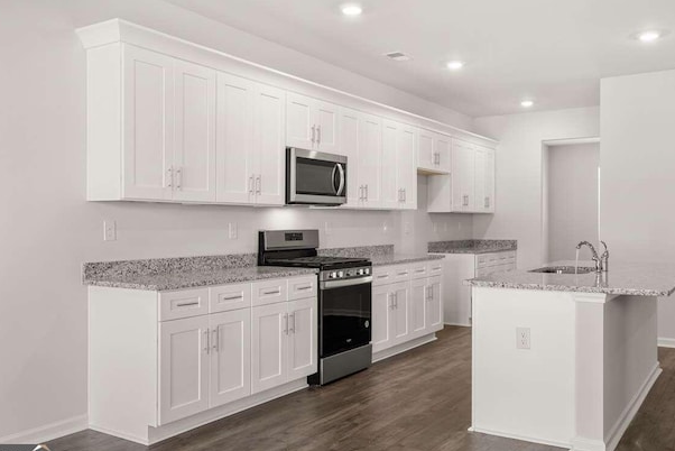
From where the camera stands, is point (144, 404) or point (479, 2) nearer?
point (144, 404)

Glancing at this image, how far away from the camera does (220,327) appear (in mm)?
3700

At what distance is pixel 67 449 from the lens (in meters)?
3.30

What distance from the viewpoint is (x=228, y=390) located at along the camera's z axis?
376cm

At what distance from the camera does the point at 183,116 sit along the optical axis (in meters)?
3.83

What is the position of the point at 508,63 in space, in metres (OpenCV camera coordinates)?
(1.60, -1.51, 5.67)

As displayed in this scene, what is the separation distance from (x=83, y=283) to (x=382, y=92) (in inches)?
155

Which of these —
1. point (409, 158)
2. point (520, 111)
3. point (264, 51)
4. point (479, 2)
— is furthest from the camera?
point (520, 111)

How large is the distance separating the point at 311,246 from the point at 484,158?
373cm

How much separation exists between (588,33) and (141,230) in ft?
12.1

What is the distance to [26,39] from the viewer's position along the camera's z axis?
3381 mm

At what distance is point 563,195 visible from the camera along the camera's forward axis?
9.23 m

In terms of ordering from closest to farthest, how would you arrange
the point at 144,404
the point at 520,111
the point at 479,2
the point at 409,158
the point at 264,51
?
the point at 144,404
the point at 479,2
the point at 264,51
the point at 409,158
the point at 520,111

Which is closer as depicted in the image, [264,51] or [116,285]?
[116,285]

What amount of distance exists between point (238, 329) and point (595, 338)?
2.09 metres

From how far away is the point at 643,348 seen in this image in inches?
172

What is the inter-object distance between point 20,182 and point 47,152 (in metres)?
0.24

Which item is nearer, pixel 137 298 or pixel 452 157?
pixel 137 298

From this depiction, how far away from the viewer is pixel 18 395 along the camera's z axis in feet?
10.9

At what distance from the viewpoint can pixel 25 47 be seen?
3.38 metres

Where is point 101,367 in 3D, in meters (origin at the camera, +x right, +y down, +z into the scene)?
(-1.40, 0.84, 3.61)

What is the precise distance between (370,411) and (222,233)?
66.2 inches

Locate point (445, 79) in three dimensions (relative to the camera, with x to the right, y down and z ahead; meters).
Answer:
(1.12, -1.52, 6.30)
